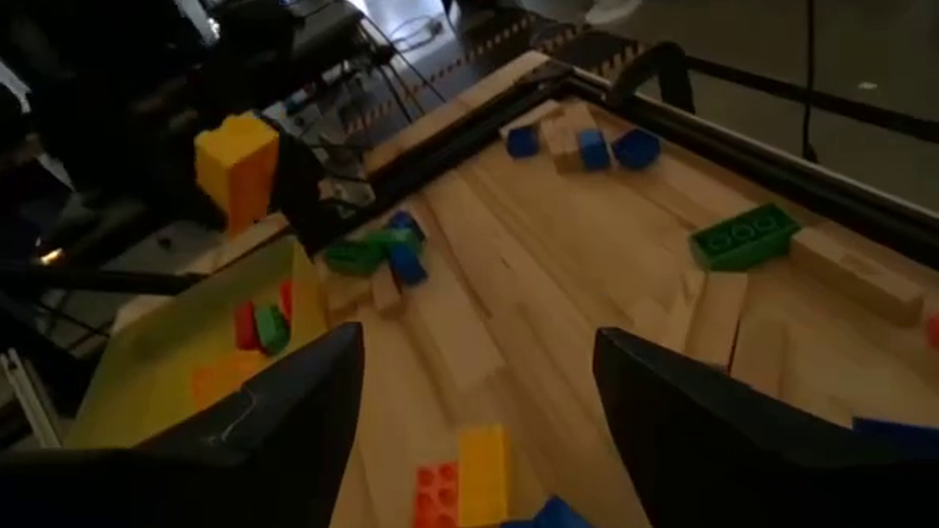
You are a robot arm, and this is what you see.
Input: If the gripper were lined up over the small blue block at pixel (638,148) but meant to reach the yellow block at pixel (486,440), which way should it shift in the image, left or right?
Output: Left.
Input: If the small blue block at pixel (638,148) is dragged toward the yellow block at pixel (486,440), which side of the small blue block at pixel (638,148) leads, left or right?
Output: Left.
